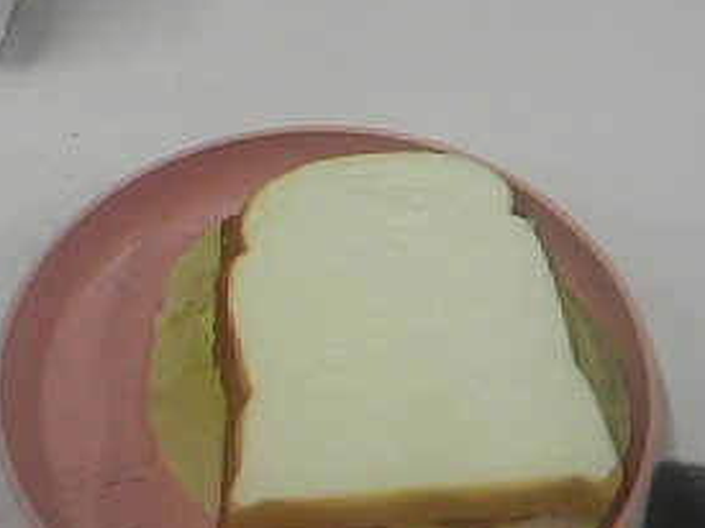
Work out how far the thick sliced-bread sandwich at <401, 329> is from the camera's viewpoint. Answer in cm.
Its depth is about 38cm.
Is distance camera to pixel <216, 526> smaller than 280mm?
No
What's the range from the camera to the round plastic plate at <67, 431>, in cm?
Approximately 41cm.
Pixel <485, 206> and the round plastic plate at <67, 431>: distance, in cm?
Looks like 15cm.
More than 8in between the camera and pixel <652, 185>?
Yes
